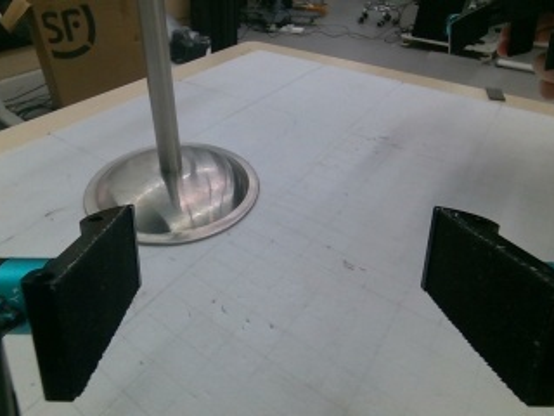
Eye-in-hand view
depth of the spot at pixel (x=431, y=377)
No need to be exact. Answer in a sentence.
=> That's 206 mm.
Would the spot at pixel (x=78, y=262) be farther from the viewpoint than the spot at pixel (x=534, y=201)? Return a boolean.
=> False
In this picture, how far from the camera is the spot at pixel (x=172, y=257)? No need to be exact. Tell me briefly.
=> 257 mm.
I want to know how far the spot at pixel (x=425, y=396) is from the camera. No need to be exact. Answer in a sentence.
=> The spot at pixel (x=425, y=396) sits about 197 mm away.
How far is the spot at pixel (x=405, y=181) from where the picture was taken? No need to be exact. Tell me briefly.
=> Depth: 354 mm.
